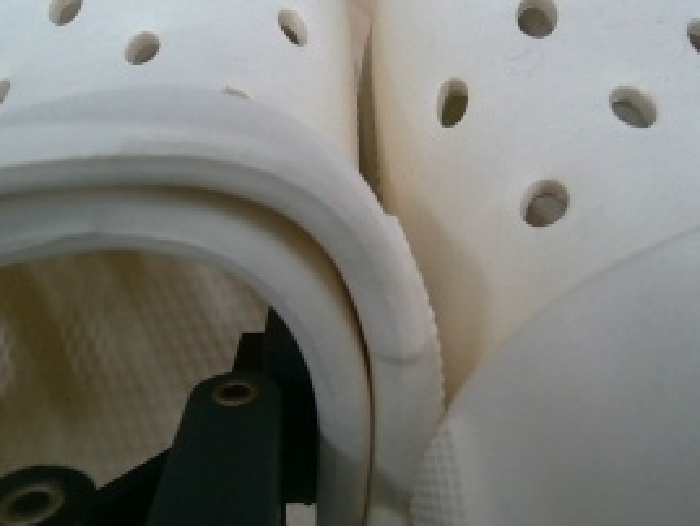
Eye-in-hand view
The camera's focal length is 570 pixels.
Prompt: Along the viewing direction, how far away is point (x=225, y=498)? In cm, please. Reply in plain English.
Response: Depth: 5.7 centimeters.

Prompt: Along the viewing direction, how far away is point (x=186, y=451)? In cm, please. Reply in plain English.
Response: Depth: 6.3 centimeters.

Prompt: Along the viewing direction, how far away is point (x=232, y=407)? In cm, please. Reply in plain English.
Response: Depth: 7.1 centimeters.

